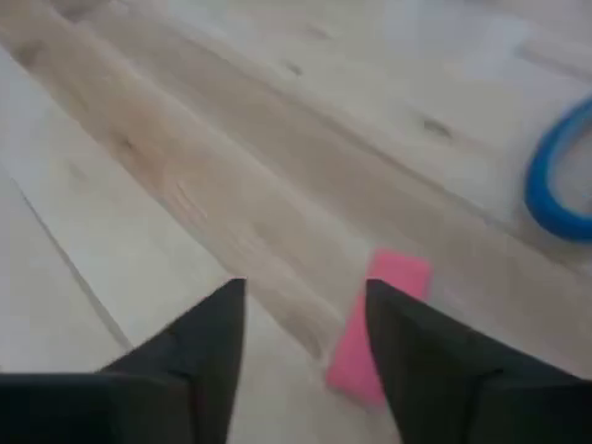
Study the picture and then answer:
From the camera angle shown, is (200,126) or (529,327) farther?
(200,126)

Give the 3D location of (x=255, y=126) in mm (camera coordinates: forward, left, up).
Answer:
(185, 19, 44)

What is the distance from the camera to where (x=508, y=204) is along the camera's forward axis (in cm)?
14.9

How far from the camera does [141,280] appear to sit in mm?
155

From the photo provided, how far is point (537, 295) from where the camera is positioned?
0.434 feet

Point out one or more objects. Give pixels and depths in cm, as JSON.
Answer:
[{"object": "eraser", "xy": [354, 358], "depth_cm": 12.9}]

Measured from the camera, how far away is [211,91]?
0.661 ft

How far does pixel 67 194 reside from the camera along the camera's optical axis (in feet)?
0.600

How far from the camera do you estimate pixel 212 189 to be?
6.75 inches

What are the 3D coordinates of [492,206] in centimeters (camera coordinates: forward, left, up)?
(14.9, -7.1, 0.6)

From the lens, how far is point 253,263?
0.152 m

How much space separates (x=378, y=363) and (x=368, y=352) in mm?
33

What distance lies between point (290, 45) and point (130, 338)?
162 mm

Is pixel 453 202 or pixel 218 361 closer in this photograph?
pixel 218 361

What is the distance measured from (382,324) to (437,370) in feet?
0.074

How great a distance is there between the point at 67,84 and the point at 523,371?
0.256 m

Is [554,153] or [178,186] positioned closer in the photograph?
[554,153]

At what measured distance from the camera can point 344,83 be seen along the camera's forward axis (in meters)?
0.190
